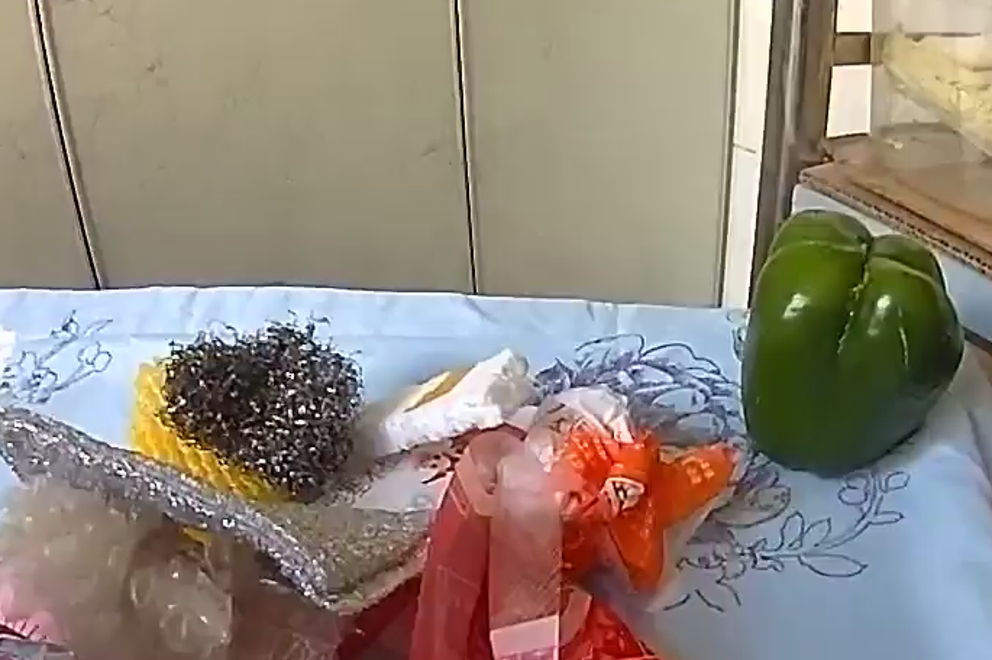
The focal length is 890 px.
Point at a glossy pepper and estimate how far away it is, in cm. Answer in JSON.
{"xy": [856, 345], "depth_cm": 27.4}
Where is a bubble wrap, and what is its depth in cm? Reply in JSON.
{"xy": [342, 559], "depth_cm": 18.6}
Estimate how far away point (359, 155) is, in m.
0.83
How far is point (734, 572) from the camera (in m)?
0.28
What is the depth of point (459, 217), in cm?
92.9
